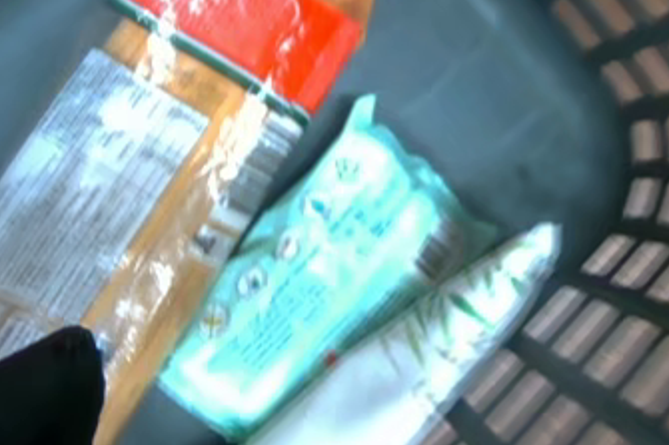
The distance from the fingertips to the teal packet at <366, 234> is 14.9 centimeters.
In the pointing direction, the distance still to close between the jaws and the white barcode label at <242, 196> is 12.6 centimeters.
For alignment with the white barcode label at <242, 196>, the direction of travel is left.
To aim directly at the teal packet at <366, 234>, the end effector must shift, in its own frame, down.
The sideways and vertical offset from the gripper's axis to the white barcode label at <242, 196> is 6.7 centimeters left and 4.8 centimeters down.
